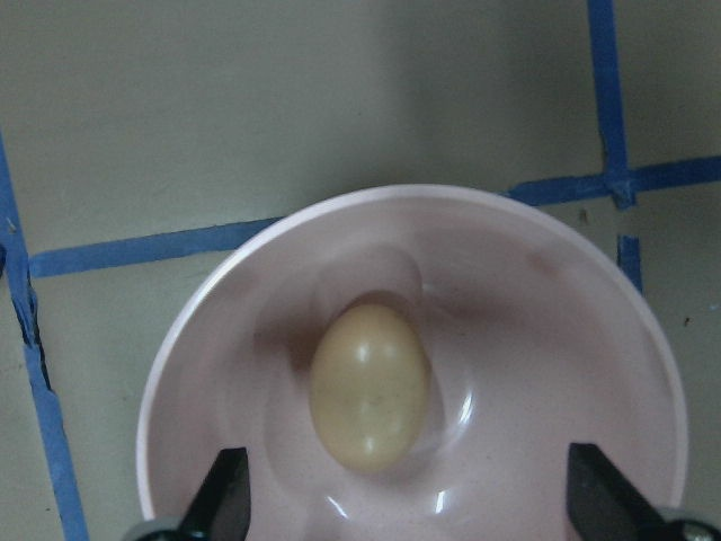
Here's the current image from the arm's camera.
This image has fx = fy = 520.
### For the egg, what's the left/right correction for the gripper?
Left: 0.4 inches

### vertical gripper-frame offset to the egg?
Up: 1.0 inches

### How far must the end effector move forward until its tips are level with the egg?
0.6 inches

